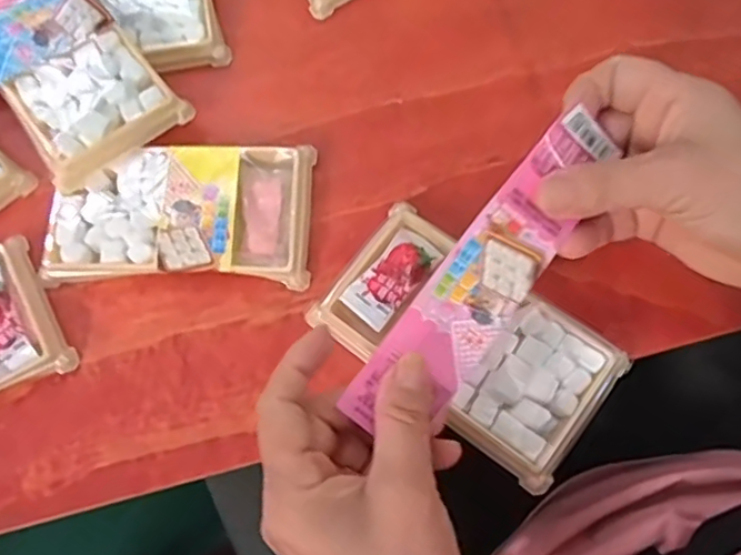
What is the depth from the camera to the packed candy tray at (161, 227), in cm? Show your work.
Opposite edges: (49, 214), (310, 219)
Actual span parallel to the image plane ~ 13.6 cm
Apparent span = sqrt((310 - 49)**2 + (219 - 214)**2) = 261 px
Focal length ~ 660 px
Depth = focal length * actual span / apparent span = 660 * 13.6 / 261 = 34.4 cm
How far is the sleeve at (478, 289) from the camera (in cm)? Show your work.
Opposite edges: (600, 126), (369, 433)
Actual span parallel to the image plane ~ 16.6 cm
Apparent span = sqrt((600 - 369)**2 + (433 - 126)**2) = 384 px
Depth = focal length * actual span / apparent span = 660 * 16.6 / 384 = 28.5 cm
